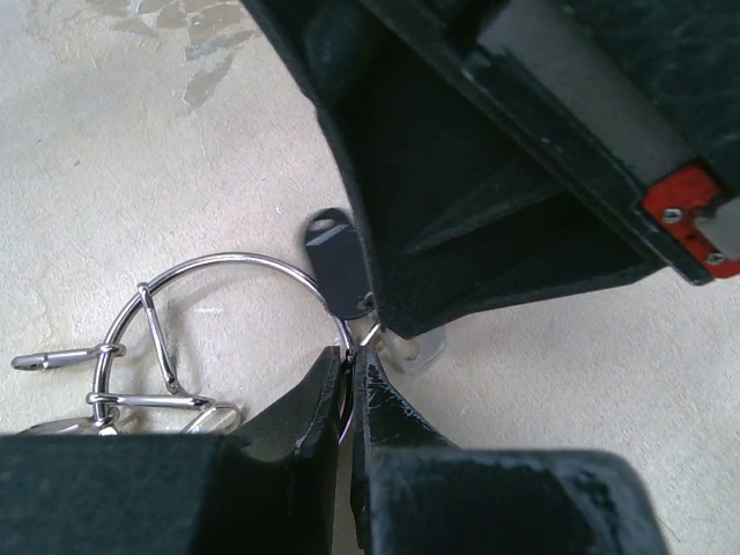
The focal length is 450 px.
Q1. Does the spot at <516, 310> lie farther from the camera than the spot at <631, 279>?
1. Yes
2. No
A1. 1.

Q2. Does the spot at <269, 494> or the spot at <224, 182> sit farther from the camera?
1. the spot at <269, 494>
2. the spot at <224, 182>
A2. 2.

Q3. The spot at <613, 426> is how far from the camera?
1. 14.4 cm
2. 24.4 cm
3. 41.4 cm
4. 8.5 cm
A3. 1.

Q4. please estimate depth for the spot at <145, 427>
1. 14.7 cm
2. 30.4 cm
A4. 1.

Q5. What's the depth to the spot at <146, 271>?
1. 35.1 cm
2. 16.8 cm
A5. 2.

